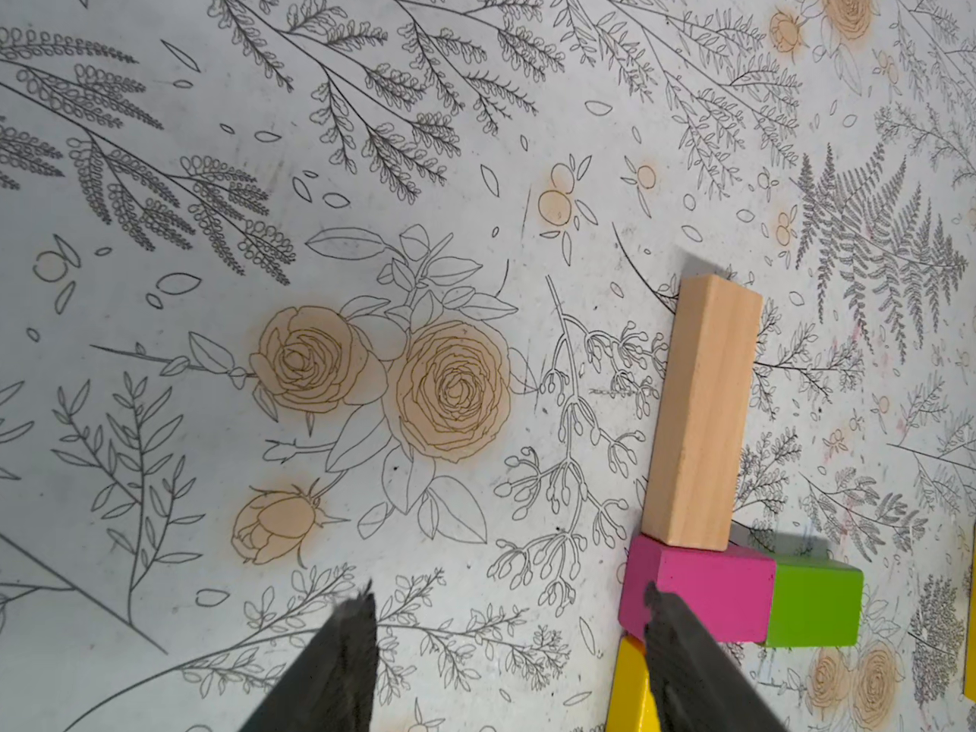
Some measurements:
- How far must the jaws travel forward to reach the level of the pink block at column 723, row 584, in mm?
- 58 millimeters.
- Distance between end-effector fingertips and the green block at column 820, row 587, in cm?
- 17 centimeters.
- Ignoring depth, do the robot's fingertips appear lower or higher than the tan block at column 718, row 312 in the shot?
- Lower.
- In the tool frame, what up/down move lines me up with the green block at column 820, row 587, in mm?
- 91 millimeters down.
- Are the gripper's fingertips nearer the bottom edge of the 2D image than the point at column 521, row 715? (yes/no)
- No.
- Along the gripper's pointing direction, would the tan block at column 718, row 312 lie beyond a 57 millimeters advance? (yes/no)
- Yes.
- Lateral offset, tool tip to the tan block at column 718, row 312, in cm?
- 8 centimeters to the right.
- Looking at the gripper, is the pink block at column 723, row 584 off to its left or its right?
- Right.
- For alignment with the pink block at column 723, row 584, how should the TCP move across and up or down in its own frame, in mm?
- 78 millimeters to the right / 67 millimeters down.
